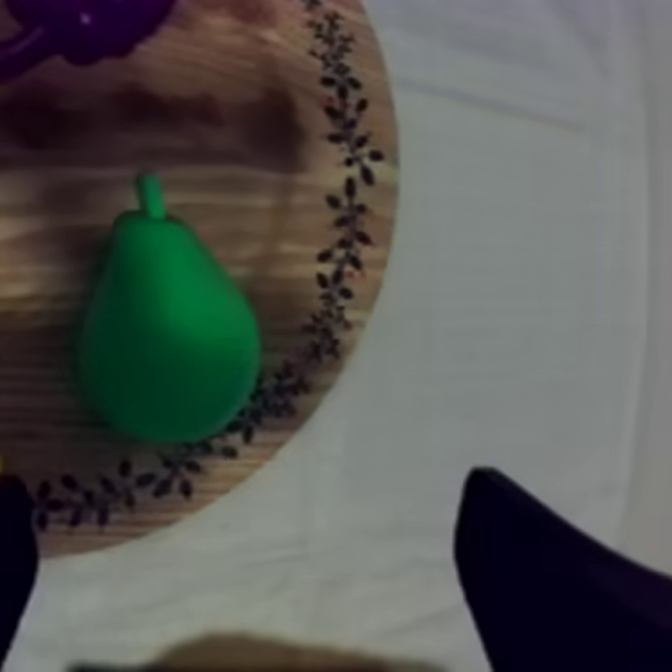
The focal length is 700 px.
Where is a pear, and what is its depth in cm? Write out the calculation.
Pixel: (170, 336)
Edges: (143, 440), (203, 244)
Size in the image = sqrt((203 - 143)**2 + (440 - 244)**2) = 205 px
Physical size ~ 6.7 cm
Distance = focal length * physical size / size in the image = 700 * 6.7 / 205 = 22.9 cm
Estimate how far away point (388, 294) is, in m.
0.304
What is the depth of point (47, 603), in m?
0.263
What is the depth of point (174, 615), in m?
0.286
